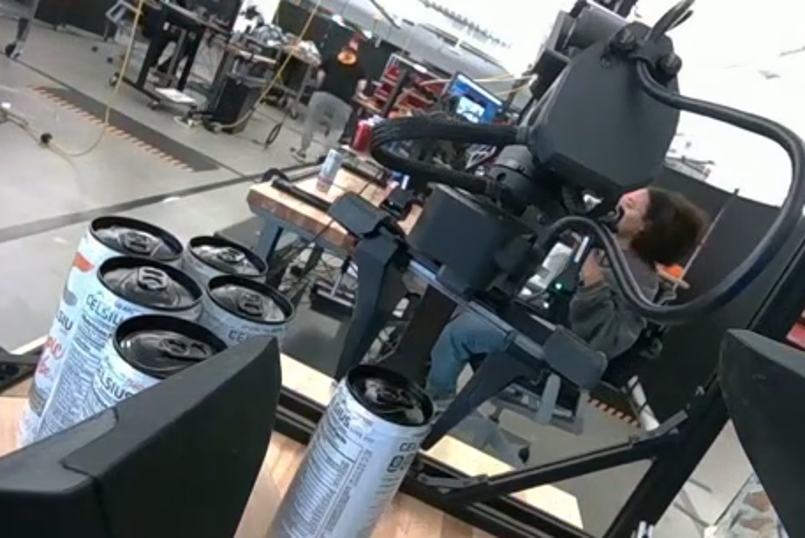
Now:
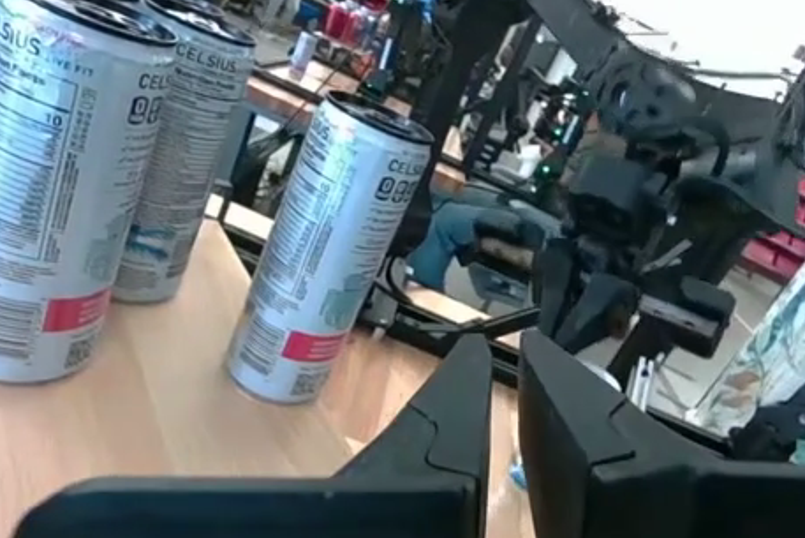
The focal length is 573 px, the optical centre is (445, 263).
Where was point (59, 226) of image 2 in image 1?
hidden
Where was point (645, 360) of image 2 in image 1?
[646, 525]
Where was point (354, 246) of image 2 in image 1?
[368, 507]
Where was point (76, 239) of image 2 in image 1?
hidden
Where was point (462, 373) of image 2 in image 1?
on the gripper
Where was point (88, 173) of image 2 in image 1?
hidden
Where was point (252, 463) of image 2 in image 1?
out of view
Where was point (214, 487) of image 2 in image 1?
on the gripper
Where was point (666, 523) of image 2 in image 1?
on the gripper
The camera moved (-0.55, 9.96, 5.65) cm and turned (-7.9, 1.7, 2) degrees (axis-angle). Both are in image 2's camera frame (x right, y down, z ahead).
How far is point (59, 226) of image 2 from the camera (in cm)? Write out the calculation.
Match in image 1: hidden, so can't triangulate
Depth ≈ 21.4 cm
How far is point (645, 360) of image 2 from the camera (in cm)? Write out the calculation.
Match in image 1: (646, 525)
Lens distortion: small
With the camera's turn undone = (646, 525) rotated by (7.9, -1.7, -2) degrees = (625, 426)
Disparity in y = 426 − 360 = 66 px
Pixels from centre = 426 − 263 = 163 px
Depth = (focal length × move down − pixels from centre × move ahead) / disparity = (573 × 9.96 − 163 × 5.65) / 66 = (5707.08 − 920.95) / 66 = 4786.13 / 66 = 72.5 cm
